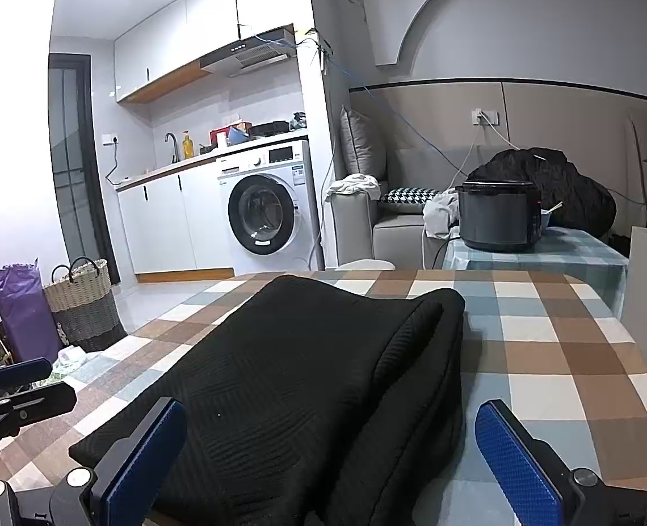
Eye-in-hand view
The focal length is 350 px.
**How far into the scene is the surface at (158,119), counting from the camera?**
344.0 cm

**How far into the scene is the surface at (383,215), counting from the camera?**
212.4 cm

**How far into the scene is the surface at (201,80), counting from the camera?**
312.2 cm

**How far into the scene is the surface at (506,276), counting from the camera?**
51.5 cm

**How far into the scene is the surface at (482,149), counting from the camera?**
260.9 cm

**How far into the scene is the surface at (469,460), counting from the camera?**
18.1 cm

